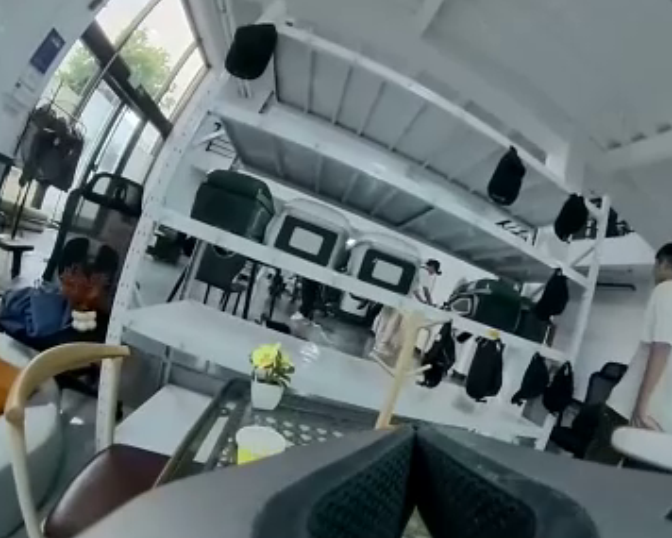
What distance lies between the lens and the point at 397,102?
1.193 m

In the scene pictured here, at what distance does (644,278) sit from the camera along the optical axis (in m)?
2.799

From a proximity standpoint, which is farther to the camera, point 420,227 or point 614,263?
point 614,263

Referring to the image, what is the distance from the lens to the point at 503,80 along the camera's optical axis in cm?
163.4

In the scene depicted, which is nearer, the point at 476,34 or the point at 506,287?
the point at 506,287

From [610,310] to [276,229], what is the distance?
5.113 m

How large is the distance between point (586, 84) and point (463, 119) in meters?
1.384

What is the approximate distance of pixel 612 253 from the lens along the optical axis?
2.860m

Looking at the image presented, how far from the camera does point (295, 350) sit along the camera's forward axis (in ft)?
4.302

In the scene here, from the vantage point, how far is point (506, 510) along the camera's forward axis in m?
0.048

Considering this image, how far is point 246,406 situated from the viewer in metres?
0.643

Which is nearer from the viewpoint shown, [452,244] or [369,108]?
[369,108]

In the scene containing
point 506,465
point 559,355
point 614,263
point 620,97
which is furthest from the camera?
point 614,263

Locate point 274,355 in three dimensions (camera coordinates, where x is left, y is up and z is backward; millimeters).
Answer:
(144, -194, -642)

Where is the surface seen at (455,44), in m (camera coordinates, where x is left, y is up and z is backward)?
(-0.742, 1.614, -1.607)

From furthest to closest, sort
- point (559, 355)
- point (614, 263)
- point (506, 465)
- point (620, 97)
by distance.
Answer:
point (614, 263), point (620, 97), point (559, 355), point (506, 465)

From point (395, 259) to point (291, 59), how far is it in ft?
3.356

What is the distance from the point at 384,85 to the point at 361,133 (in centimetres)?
47.5

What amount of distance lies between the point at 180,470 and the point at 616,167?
3070 mm

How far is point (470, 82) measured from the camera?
1.639 m

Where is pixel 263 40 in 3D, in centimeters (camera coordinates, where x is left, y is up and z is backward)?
(30.6, 83.1, -92.3)

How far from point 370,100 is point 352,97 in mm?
97

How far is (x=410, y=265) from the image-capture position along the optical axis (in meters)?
1.168
